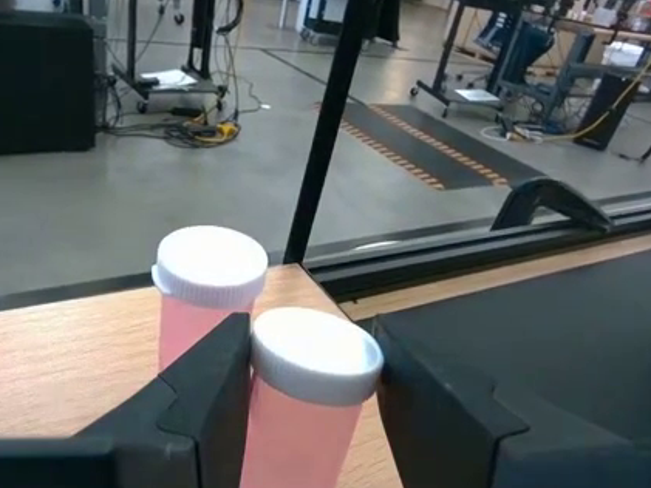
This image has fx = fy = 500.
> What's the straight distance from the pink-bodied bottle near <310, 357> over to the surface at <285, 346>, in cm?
0.5 cm.
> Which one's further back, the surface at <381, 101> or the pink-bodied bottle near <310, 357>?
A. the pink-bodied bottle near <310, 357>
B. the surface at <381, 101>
B
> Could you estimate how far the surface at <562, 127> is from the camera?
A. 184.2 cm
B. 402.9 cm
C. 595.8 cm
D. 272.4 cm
B
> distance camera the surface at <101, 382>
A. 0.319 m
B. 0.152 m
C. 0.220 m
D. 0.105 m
B
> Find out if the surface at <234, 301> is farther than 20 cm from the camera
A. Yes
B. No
B
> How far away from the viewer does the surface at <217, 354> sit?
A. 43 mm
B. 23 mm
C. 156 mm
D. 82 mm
D
